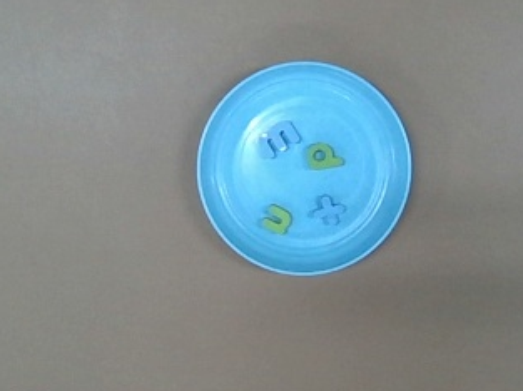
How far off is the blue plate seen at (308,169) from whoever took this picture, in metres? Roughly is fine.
That's 0.62 metres.
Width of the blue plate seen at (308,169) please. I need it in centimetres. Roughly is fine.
Somewhere near 20 centimetres.
